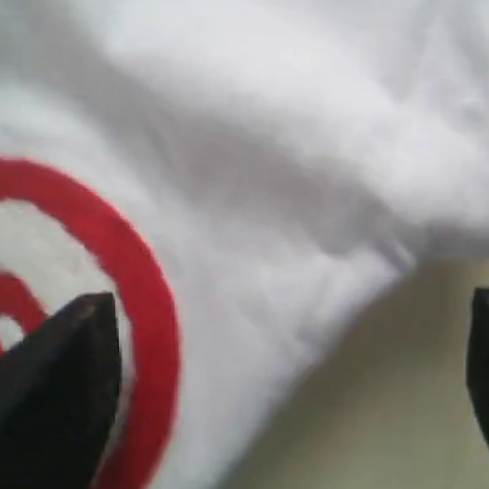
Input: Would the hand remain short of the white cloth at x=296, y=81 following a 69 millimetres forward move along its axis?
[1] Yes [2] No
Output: 2
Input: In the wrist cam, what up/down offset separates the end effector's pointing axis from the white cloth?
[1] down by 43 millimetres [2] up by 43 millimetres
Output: 2
